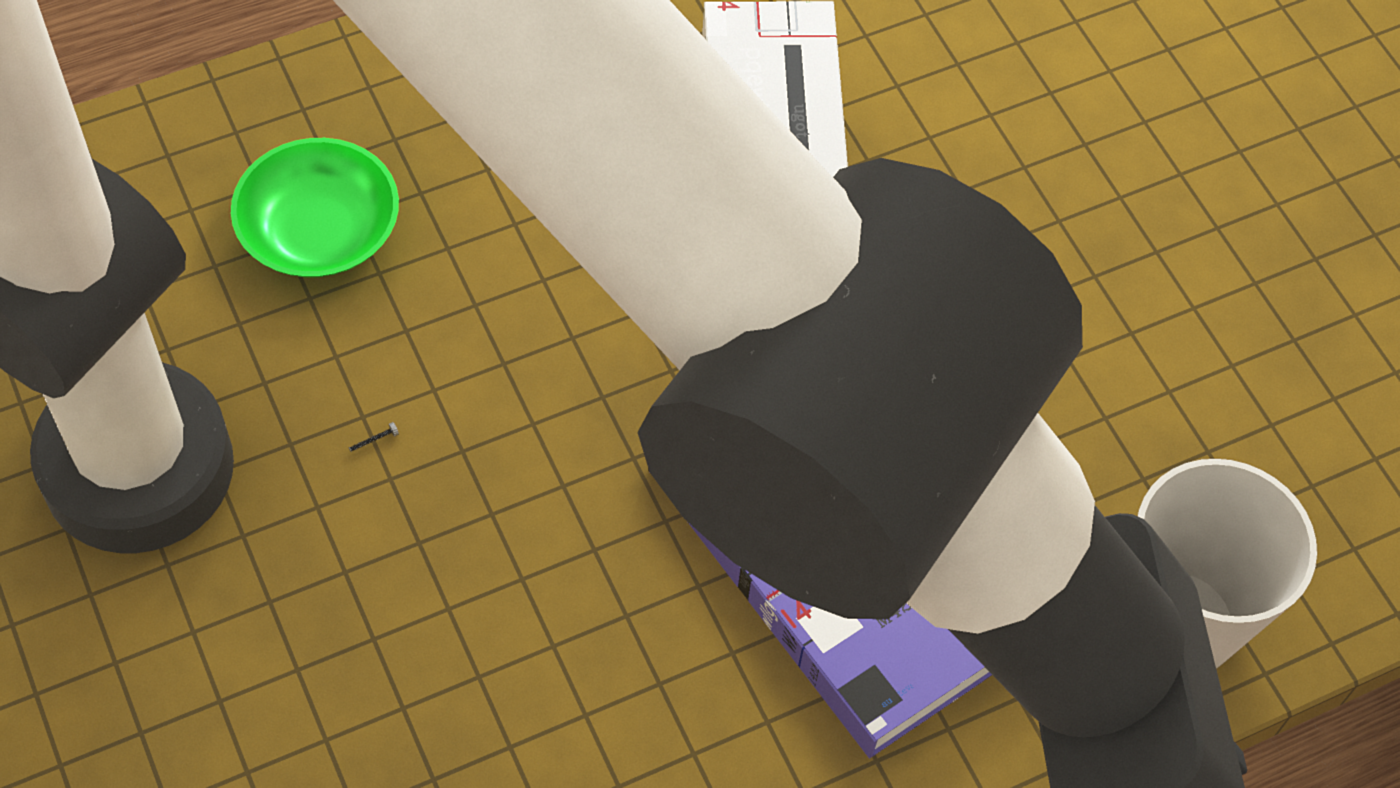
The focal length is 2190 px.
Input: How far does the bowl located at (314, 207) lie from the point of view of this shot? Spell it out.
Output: One hundred nineteen centimetres.
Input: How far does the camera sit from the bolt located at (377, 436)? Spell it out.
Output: One hundred twelve centimetres.
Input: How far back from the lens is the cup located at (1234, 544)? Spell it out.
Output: One hundred seven centimetres.
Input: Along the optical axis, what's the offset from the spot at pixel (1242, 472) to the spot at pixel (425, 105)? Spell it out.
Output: Twenty centimetres.
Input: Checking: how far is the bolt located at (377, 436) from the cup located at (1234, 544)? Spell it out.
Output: Forty-three centimetres.
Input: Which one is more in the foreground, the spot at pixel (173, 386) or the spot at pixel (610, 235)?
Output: The spot at pixel (610, 235).
